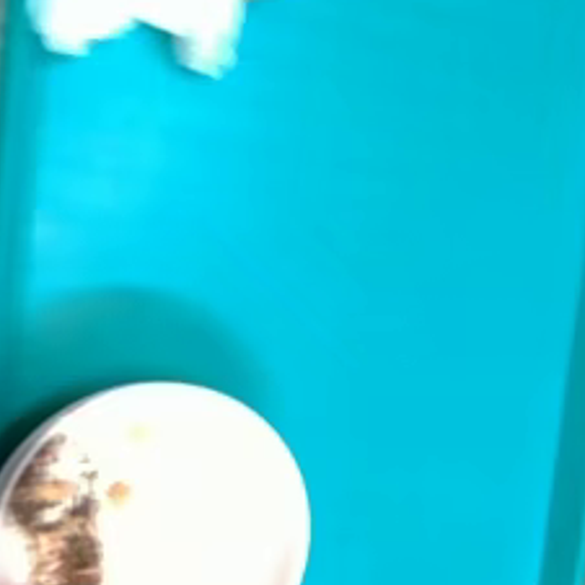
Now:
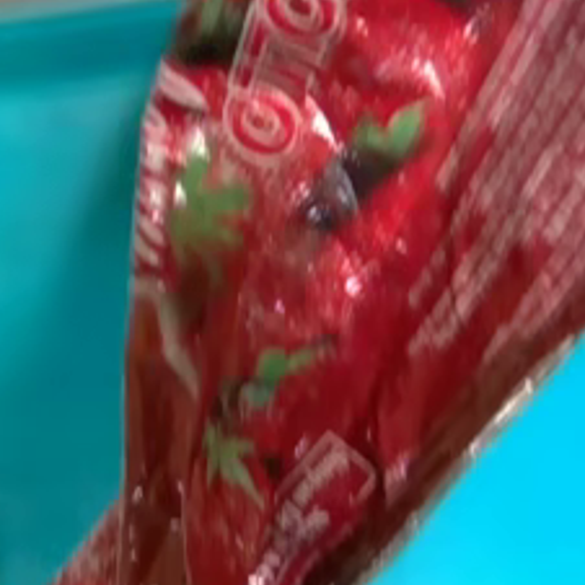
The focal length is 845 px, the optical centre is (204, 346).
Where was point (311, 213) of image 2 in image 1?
out of view
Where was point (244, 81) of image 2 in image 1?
out of view
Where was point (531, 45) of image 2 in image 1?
out of view
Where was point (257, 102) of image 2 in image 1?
out of view
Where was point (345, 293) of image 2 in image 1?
out of view
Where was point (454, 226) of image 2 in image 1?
out of view
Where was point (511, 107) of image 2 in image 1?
out of view
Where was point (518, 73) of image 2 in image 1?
out of view
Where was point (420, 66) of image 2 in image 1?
out of view
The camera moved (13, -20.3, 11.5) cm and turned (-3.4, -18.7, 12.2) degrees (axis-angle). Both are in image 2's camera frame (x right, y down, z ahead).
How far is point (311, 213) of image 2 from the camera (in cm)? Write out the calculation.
Match in image 1: out of view, so can't triangulate
Depth by eye ≈ 11.0 cm
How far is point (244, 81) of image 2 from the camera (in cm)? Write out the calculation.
Match in image 1: out of view, so can't triangulate
Depth by eye ≈ 11.4 cm
